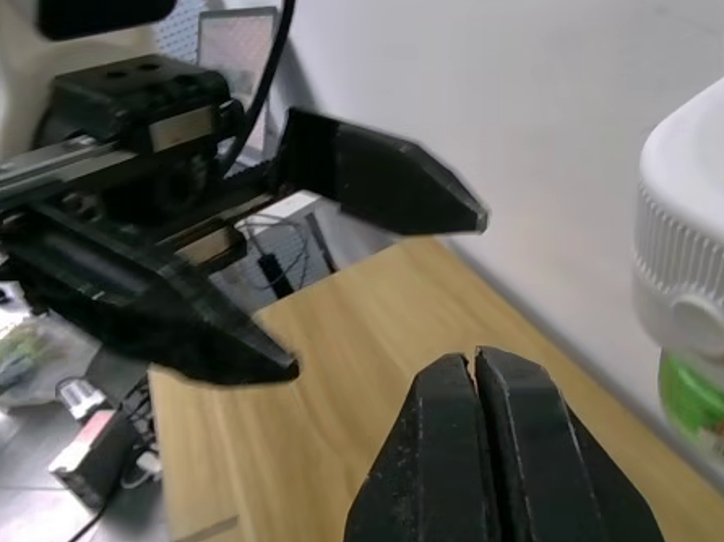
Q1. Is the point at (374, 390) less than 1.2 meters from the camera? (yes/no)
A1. Yes.

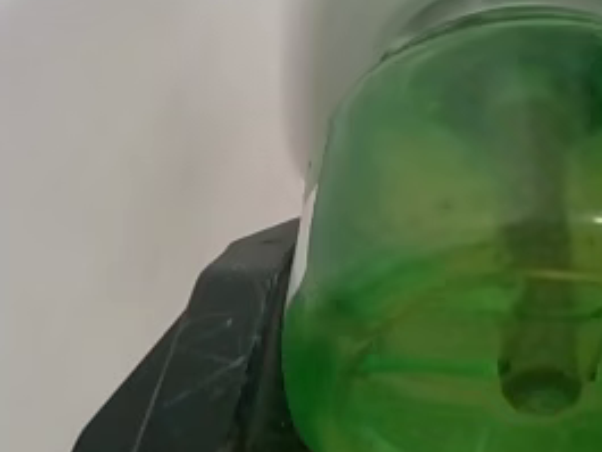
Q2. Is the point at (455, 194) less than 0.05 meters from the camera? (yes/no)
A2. No.

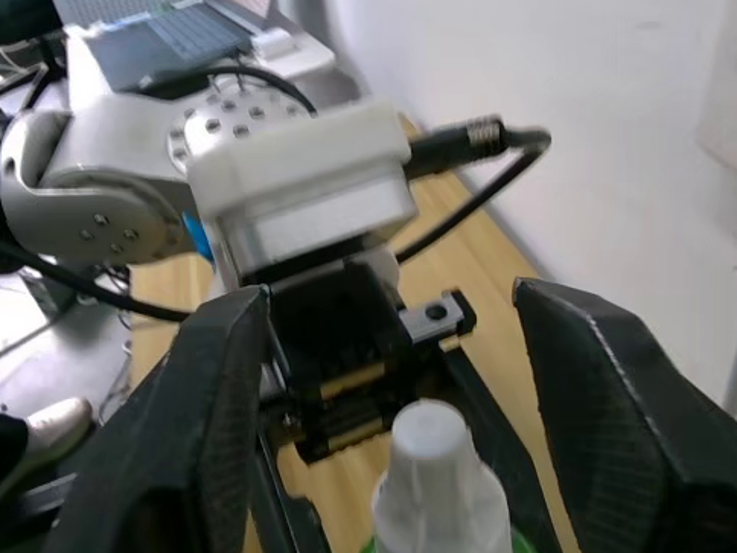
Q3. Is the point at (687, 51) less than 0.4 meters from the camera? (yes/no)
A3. Yes.

